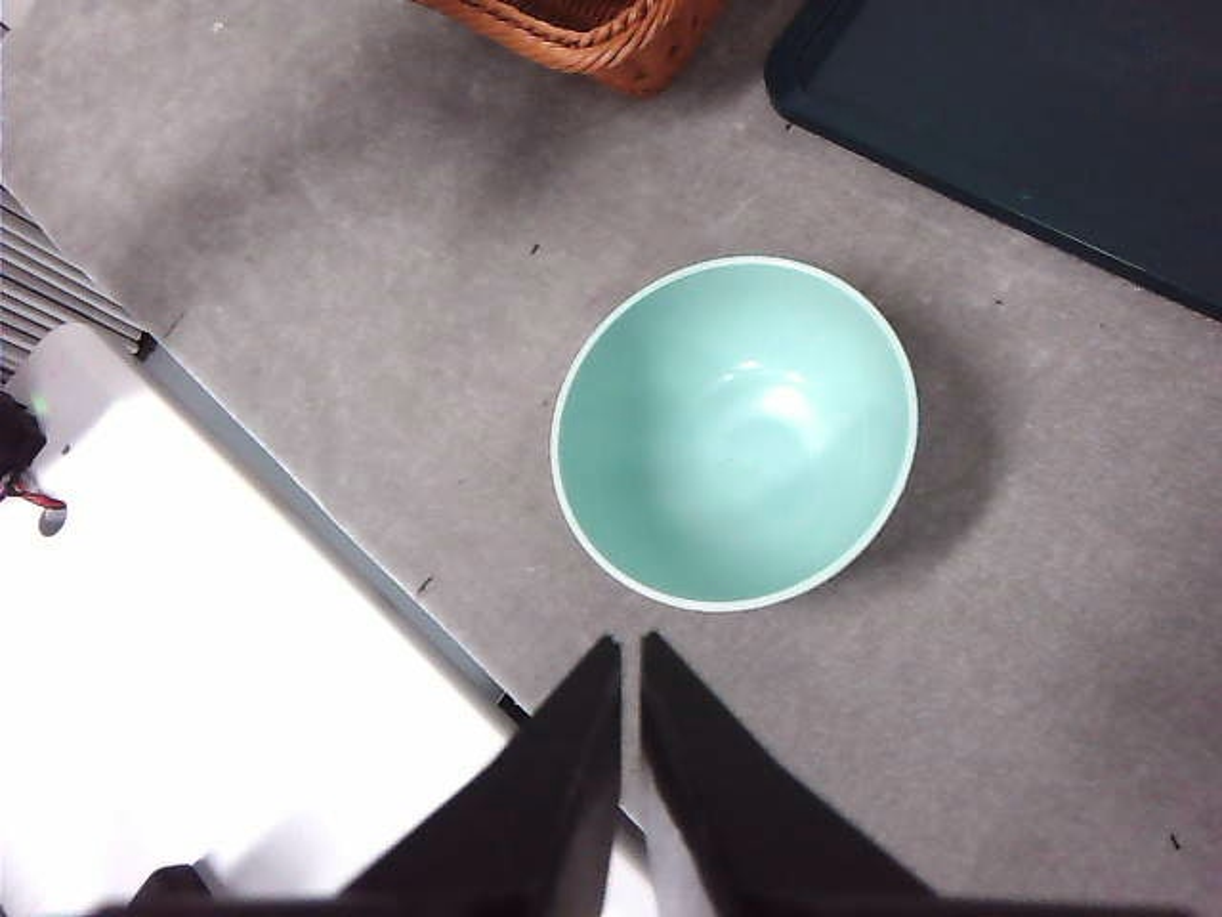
Q1. For the bowl at (736, 432), is its width over 6 centimeters?
A1. yes

Q2. How far does the bowl at (736, 432) lie from the point of view of this shot? Report lengths in centimetres. Roughly is fine.
A2. Around 33 centimeters.

